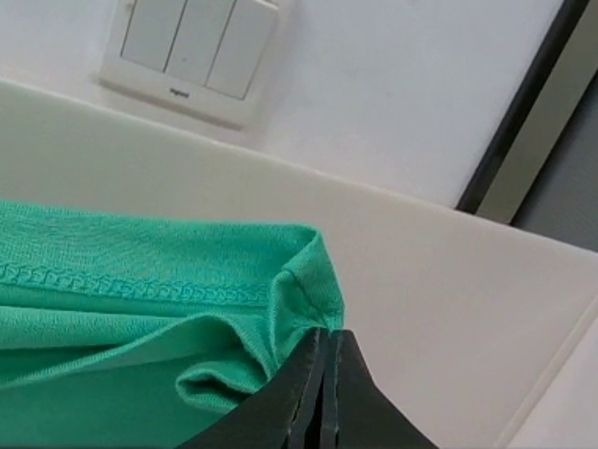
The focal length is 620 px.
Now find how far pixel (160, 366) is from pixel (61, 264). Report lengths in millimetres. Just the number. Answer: 38
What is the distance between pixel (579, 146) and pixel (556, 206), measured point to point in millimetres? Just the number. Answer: 309
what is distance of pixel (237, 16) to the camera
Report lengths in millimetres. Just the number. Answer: 343
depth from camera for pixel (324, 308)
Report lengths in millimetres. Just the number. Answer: 158
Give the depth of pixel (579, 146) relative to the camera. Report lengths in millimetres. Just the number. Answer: 2908
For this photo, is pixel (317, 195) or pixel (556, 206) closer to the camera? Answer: pixel (317, 195)
